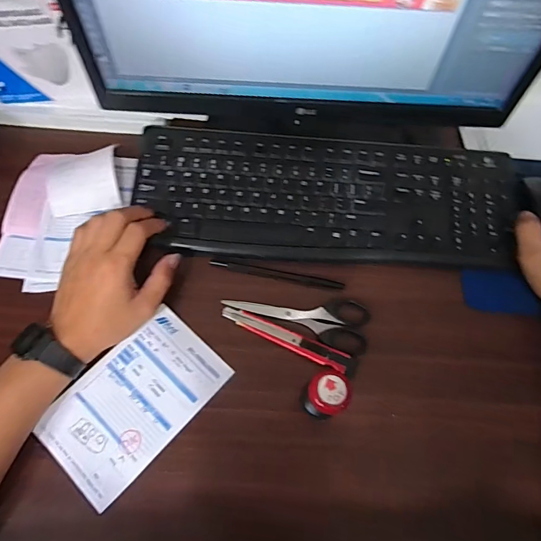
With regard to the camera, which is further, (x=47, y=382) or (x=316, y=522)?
(x=316, y=522)

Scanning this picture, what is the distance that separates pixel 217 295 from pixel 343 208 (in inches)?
6.70

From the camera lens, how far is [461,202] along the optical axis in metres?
0.46

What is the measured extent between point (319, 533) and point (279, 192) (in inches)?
14.84

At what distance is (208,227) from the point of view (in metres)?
0.45

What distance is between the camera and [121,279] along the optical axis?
0.37 m

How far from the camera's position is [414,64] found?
38.5 cm

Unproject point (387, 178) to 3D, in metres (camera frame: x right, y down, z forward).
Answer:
(0.135, -0.106, 0.465)

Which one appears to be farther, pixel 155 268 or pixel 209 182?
pixel 209 182

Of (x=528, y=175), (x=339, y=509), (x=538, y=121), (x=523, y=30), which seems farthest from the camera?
(x=538, y=121)

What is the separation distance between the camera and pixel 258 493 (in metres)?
0.43

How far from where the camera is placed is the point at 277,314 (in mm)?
422

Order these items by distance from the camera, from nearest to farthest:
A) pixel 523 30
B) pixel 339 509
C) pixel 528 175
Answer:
1. pixel 523 30
2. pixel 339 509
3. pixel 528 175

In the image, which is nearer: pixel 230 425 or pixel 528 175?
pixel 230 425

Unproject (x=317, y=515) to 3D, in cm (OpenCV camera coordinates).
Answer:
(5.1, 26.3, 43.2)

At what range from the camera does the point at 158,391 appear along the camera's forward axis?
1.286ft

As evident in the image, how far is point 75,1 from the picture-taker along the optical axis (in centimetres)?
33.9

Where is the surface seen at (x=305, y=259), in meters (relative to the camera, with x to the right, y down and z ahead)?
(0.039, -0.013, 0.441)

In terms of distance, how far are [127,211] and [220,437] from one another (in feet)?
0.80

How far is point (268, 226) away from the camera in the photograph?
44.9cm

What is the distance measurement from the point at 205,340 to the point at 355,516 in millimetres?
246

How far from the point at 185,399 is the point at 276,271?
0.16 m

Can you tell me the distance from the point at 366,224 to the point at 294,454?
258mm
